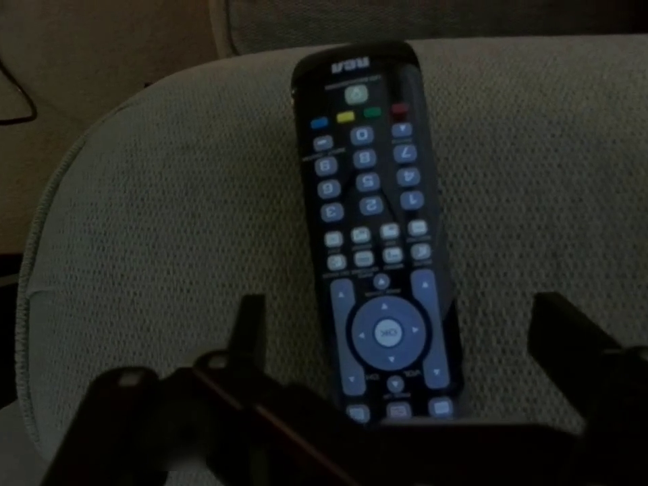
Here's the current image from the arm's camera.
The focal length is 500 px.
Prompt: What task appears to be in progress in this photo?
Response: The gripper appears to be positioned to pick up a remote control from an upholstered surface.

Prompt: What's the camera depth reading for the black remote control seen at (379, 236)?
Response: 177 millimetres.

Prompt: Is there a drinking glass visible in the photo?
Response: No, there is no drinking glass visible in the photo.

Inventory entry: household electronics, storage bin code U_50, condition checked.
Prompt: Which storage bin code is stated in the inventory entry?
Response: The storage bin code stated in the entry is U_50.

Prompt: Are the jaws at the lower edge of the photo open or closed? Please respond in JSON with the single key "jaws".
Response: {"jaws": "open"}

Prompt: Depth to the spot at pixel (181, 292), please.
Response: 210 millimetres.

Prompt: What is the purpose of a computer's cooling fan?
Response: A cooling fan moves air through a computer to carry heat away from its components.

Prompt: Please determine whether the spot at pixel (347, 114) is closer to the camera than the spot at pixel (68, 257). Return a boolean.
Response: True

